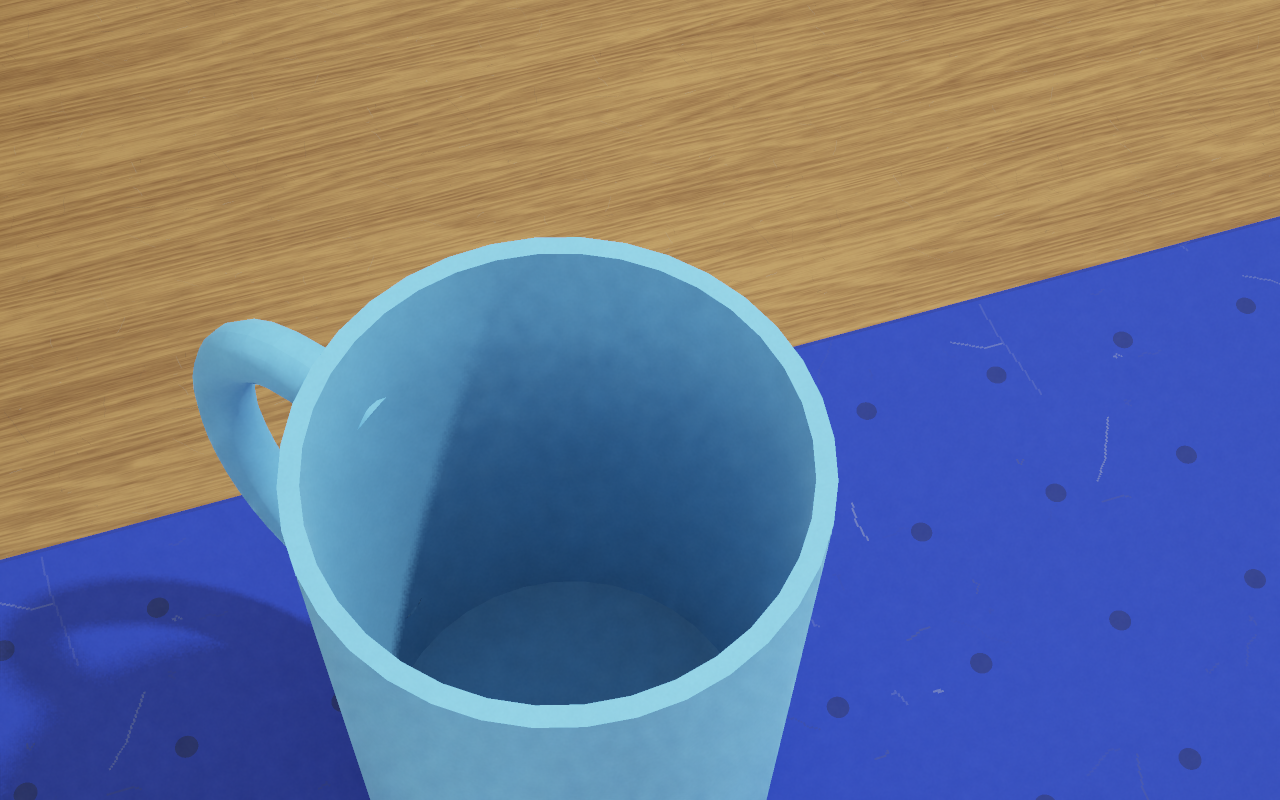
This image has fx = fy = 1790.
the point at (423, 681) camera distance (cm) = 22.6
the point at (506, 476) vs the point at (746, 332) nearer = point at (746, 332)
straight-line distance the point at (176, 2) to the mug at (544, 520) (cm) = 141.3
deeper of the point at (645, 326) and the mug at (544, 520) = mug at (544, 520)
lens-to-point at (652, 450) distance (cm) = 30.4
which nearer the point at (176, 2) vs the point at (948, 450) = point at (948, 450)
direct distance the point at (423, 681)–the point at (652, 450) (cm) = 8.8
